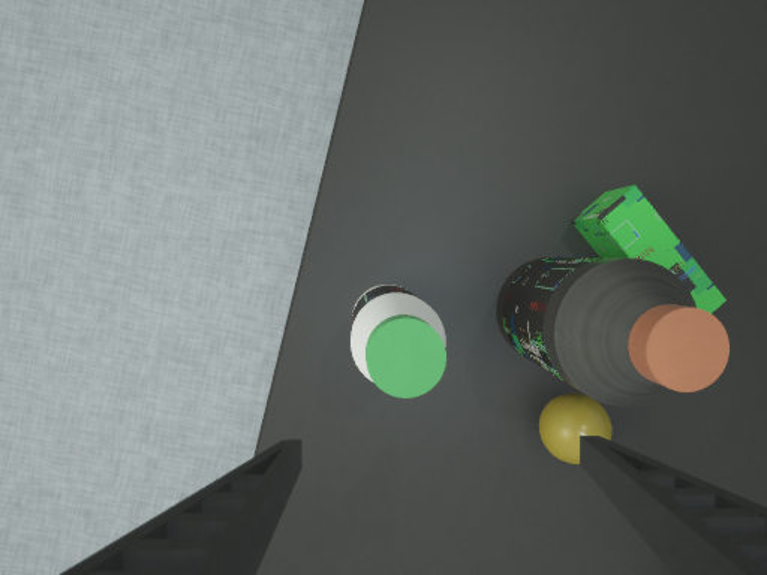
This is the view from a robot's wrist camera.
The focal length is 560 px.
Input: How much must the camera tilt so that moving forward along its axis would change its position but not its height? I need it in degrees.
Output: 86°
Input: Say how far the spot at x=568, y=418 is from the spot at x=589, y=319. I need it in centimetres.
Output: 10.3 centimeters
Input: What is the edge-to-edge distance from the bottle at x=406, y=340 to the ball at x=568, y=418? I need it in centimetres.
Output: 8.3 centimeters
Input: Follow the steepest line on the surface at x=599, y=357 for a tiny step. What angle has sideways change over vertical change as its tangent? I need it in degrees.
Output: 34°
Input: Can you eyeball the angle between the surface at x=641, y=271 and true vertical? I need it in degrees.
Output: 34°
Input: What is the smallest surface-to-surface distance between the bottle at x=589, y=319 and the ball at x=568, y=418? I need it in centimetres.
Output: 1.5 centimeters
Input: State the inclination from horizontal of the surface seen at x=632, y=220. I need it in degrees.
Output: 0°
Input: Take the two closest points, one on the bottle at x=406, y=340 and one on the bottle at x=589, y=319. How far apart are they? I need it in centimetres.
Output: 4.5 centimeters
